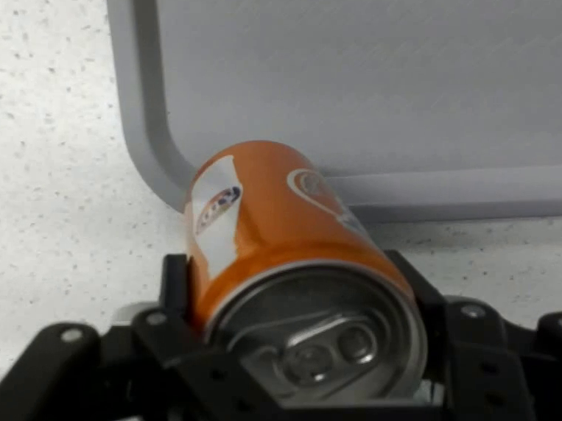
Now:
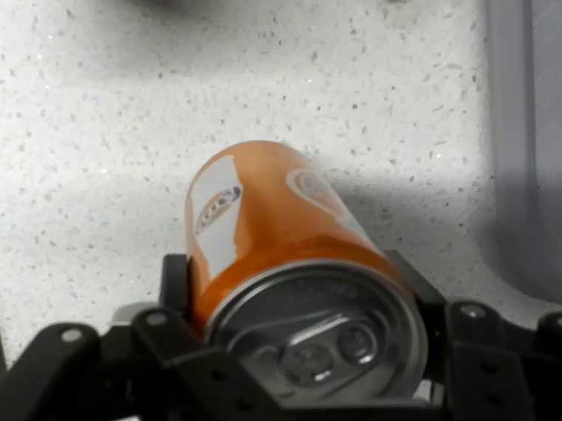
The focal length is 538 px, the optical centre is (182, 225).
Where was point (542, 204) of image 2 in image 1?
[174, 128]
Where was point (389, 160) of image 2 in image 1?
[49, 68]
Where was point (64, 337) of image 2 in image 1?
on the gripper
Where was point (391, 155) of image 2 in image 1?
[51, 64]
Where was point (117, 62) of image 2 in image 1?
out of view
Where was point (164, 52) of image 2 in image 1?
out of view
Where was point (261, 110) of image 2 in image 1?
out of view
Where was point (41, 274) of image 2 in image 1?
out of view
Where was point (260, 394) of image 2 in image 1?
on the gripper
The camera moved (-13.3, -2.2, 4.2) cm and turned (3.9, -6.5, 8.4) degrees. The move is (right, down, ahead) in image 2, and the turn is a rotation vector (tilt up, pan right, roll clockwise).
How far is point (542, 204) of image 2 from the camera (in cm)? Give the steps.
Same point in image 1: (174, 128)
Lens distortion: small
With the camera's turn undone = (174, 128) rotated by (-3.9, 6.5, -8.4) degrees = (223, 163)
Shift in x = 223 − 542 = -319 px
Pixels from centre = 223 − 182 = 41 px
Depth = (focal length × move right − pixels from centre × move ahead) ÷ shift = (538 × (-13.3) − 41 × 4.2) ÷ (-319) = (-7155.4 − 172.2) ÷ (-319) = -7327.6 ÷ (-319) = 23.0 cm
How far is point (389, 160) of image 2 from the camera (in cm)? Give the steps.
Same point in image 1: (49, 68)
Lens distortion: small
With the camera's turn undone = (49, 68) rotated by (-3.9, 6.5, -8.4) degrees = (96, 126)
Shift in x = 96 − 389 = -293 px
Pixels from centre = 96 − 182 = -86 px
Depth = (focal length × move right − pixels from centre × move ahead) ÷ shift = (538 × (-13.3) − (-86) × 4.2) ÷ (-293) = (-7155.4 − (-361.2)) ÷ (-293) = -6794.2 ÷ (-293) = 23.2 cm
